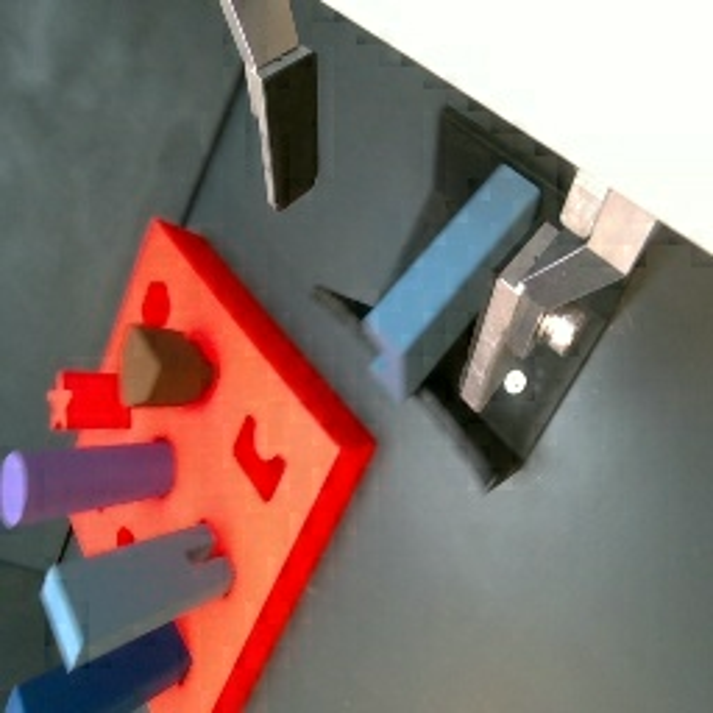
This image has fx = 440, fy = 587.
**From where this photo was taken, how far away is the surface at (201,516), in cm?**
Its depth is about 31.3 cm.

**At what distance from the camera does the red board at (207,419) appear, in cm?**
It's roughly 31.5 cm from the lens.

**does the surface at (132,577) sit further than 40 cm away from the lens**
No

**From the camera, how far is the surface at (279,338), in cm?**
The surface at (279,338) sits about 33.2 cm away.

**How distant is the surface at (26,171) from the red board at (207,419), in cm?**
It comes to 24.3 cm.

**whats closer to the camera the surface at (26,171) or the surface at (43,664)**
Pretty sure it's the surface at (26,171).

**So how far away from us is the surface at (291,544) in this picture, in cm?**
Close to 27.1 cm.

